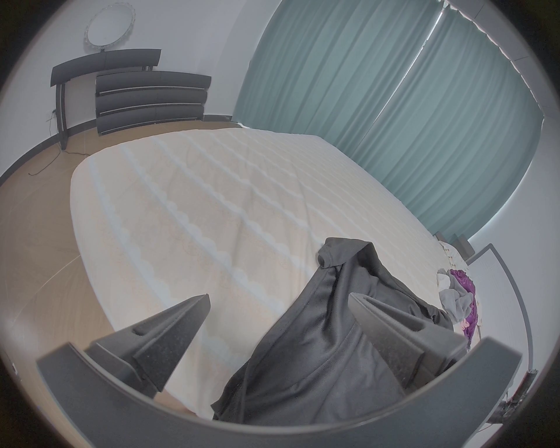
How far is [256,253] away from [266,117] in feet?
6.43

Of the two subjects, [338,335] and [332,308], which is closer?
[338,335]

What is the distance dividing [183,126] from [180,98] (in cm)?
35.4

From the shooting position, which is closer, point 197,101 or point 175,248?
point 175,248

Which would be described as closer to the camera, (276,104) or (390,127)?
(390,127)

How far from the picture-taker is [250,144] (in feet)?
1.46

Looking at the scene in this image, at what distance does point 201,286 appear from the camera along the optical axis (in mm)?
150

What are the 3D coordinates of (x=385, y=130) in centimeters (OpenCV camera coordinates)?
(97.6, -86.4, 107.9)

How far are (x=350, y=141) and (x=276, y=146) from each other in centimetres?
116.5

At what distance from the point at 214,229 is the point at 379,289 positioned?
0.32m

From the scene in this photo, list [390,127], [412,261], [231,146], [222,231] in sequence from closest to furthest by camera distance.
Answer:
[222,231]
[231,146]
[412,261]
[390,127]

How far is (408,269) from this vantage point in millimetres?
376

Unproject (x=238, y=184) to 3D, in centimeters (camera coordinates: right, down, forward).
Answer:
(-8.2, -7.8, 28.8)

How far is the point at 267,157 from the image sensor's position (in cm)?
42.7

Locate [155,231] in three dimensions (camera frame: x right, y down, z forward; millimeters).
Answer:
(-160, 10, 160)

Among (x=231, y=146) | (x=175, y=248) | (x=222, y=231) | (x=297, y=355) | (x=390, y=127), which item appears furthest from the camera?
(x=390, y=127)

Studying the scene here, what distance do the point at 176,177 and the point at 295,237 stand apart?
0.24 m

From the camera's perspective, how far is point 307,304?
0.18m

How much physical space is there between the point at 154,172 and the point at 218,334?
0.28m

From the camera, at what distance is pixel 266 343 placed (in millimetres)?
132

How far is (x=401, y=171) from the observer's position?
1167 mm

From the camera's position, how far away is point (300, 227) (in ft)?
0.92

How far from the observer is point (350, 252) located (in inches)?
9.36
